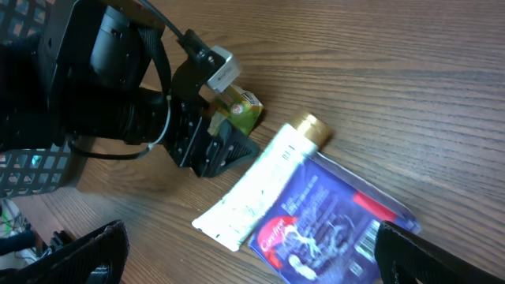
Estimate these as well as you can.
In this image, the farther of the green packet at pixel (237, 105) and the barcode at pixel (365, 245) from the gripper's fingertips is the green packet.
In this shot, the vertical image direction of the purple packet at pixel (312, 240) with respect to the green packet at pixel (237, 105) is down.
In image coordinates, the purple packet at pixel (312, 240) lies on the following side of the gripper: right.
